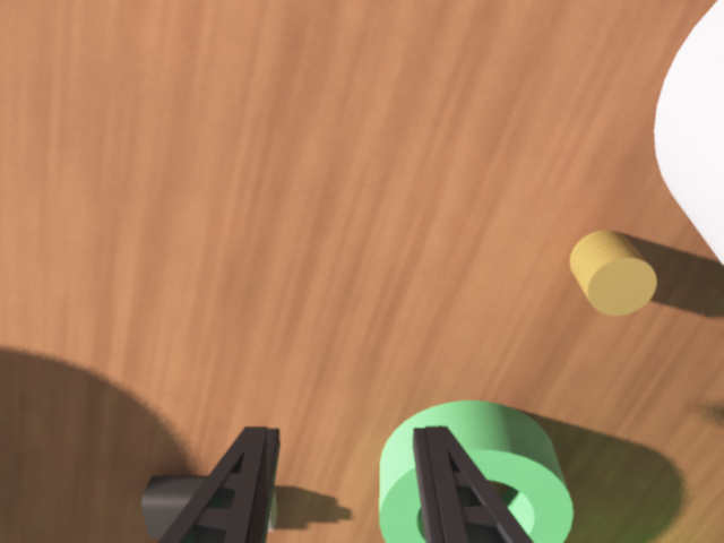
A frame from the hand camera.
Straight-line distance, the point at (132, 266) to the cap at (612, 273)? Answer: 115 millimeters.
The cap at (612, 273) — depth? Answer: 131 millimeters.
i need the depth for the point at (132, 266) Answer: 152 millimeters.
